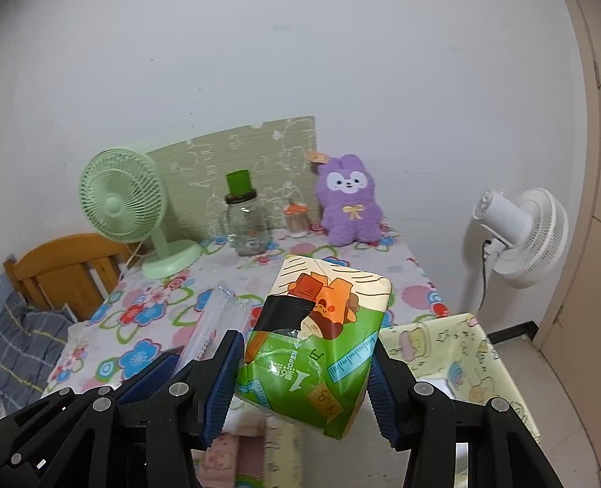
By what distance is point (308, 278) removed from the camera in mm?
119

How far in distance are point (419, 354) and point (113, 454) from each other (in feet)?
0.87

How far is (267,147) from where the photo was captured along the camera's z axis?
65.0 centimetres

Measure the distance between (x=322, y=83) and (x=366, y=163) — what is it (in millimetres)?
235

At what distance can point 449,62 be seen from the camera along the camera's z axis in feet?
1.72

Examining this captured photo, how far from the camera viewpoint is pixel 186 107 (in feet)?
1.93

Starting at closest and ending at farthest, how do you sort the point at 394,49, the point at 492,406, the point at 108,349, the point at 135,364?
the point at 492,406 < the point at 135,364 < the point at 108,349 < the point at 394,49

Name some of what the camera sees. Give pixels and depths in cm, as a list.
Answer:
- white fan (522, 236): 52.6 cm
- tissue pack (316, 341): 10.0 cm

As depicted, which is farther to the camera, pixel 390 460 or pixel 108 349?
pixel 108 349

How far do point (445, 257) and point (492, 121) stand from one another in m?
0.47

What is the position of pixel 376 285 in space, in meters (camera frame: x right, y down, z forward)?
(0.033, 0.017, 0.112)

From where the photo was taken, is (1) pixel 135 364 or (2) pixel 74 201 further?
(2) pixel 74 201

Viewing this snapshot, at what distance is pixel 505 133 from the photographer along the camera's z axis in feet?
1.96

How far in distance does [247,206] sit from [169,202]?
294mm

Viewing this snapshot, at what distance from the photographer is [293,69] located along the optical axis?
0.56m

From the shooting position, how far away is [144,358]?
0.36m

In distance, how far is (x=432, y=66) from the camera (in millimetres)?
537

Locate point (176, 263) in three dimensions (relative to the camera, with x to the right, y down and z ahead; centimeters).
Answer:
(-30.0, 4.1, 60.2)
